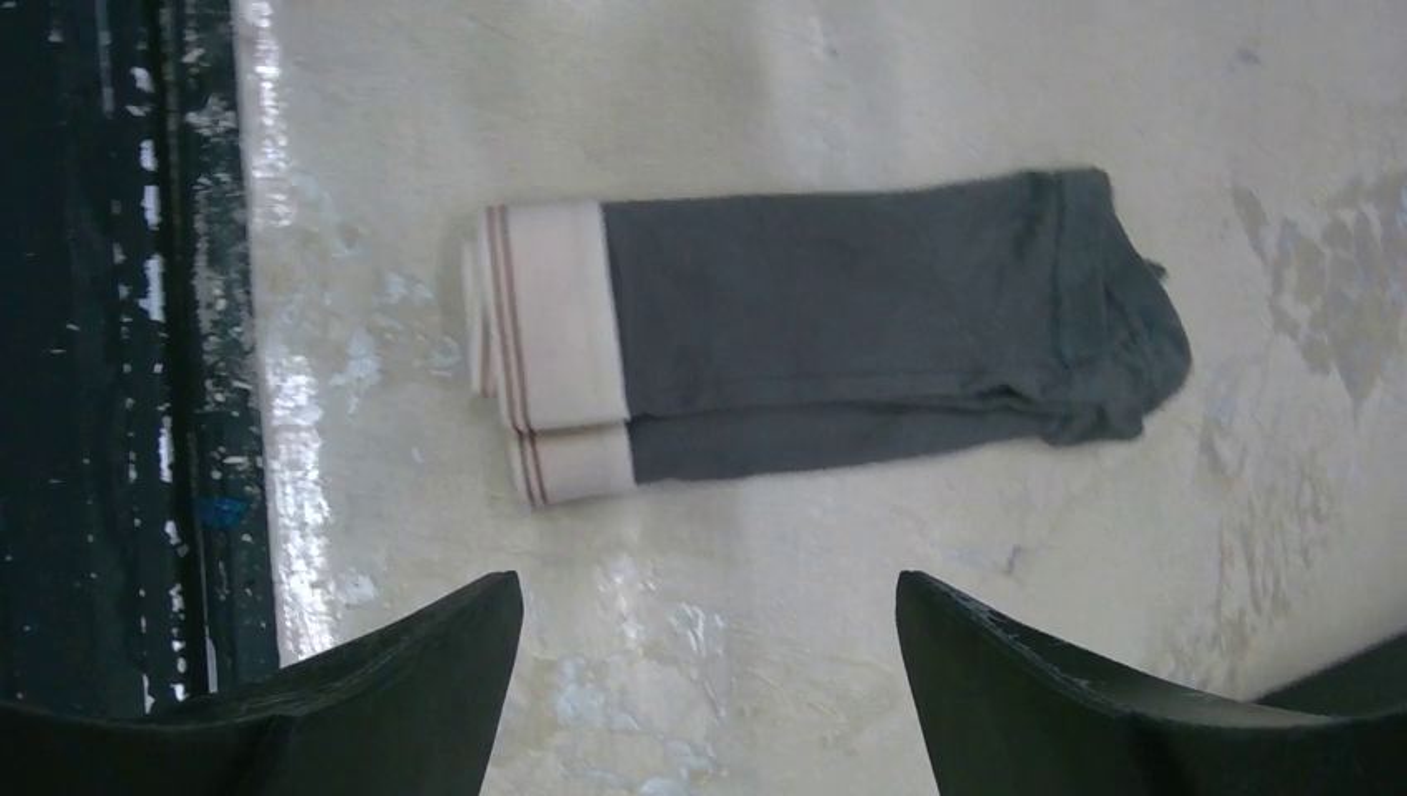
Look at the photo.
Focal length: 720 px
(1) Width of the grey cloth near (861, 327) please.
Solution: It measures about 9.1 cm.
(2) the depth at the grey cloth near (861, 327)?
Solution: Estimated at 23.9 cm.
